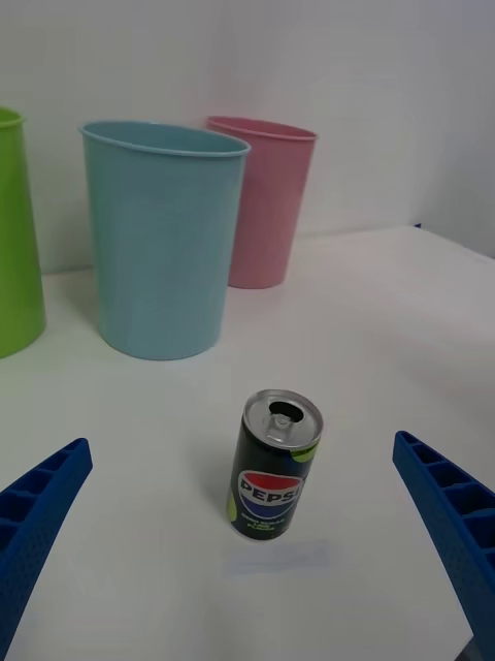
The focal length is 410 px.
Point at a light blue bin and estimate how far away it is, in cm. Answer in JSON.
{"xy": [164, 221], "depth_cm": 36.9}
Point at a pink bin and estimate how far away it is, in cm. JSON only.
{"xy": [277, 168], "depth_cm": 53.4}
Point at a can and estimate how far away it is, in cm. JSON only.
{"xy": [277, 444], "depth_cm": 24.3}
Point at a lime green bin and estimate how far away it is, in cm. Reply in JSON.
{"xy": [21, 294], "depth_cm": 41.7}
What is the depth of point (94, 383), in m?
0.413
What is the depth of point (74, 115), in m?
0.504
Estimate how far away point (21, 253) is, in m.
0.399
